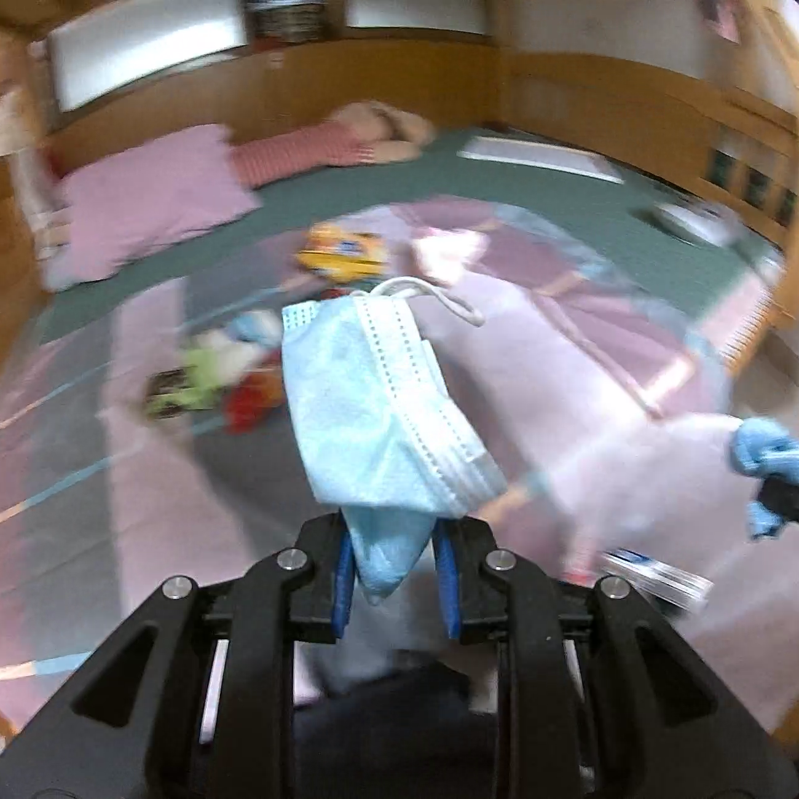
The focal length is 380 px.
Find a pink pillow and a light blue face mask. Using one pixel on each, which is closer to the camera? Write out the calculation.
Pink pillow: at (155, 195), depth ≈ 67.8 cm
Light blue face mask: at (390, 450), depth ≈ 8.6 cm
Compare the depths: 8.6 < 67.8
Closer: light blue face mask
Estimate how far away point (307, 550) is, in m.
0.084
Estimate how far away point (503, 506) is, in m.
0.276
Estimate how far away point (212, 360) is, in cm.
35.7
